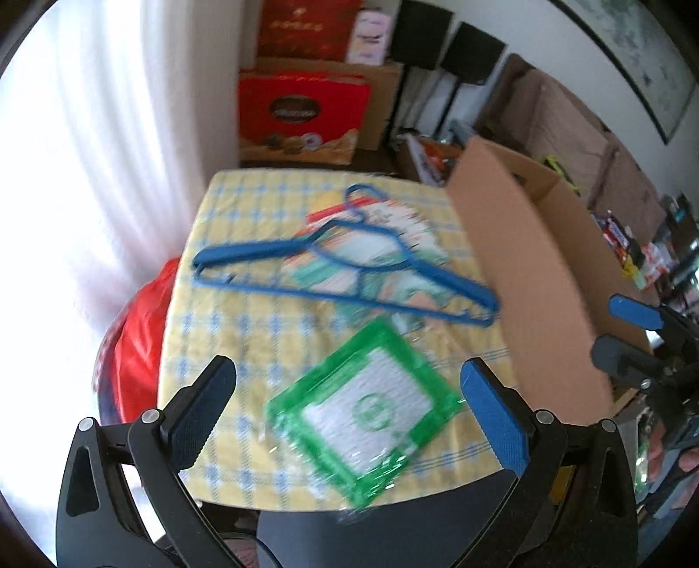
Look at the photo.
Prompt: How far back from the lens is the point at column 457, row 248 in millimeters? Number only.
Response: 341

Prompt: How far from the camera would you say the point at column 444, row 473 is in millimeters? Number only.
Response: 188

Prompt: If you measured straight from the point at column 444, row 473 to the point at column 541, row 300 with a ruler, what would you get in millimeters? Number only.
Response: 196

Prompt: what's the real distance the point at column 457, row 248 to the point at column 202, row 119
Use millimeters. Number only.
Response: 441

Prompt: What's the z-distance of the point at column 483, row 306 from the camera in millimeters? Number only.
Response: 296

